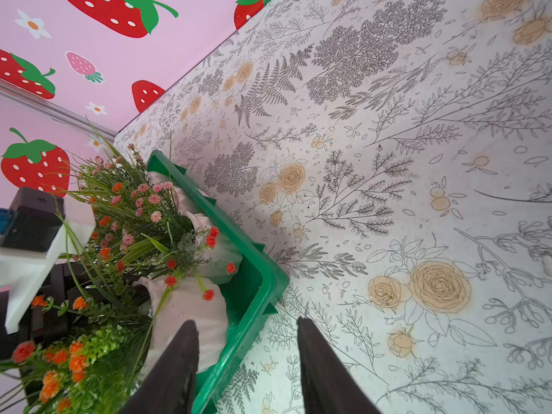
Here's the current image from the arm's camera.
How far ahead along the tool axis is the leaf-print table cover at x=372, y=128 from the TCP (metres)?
0.204 m

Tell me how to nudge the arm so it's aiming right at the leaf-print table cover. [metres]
right: 0.139 m / up: 0.042 m

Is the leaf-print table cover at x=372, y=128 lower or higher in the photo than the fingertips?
higher

